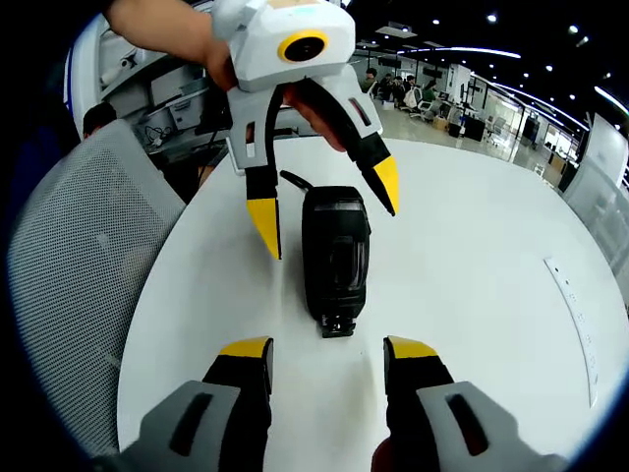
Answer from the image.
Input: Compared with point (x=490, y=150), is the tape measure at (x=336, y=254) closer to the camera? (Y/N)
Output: Y
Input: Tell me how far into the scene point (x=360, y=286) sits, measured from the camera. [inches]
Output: 5.5 inches
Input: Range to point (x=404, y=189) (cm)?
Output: 30.2 centimetres
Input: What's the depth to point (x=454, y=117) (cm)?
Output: 329.4 centimetres
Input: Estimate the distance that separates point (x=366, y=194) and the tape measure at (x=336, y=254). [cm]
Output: 18.1 centimetres
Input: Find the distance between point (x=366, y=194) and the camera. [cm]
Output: 28.8 centimetres
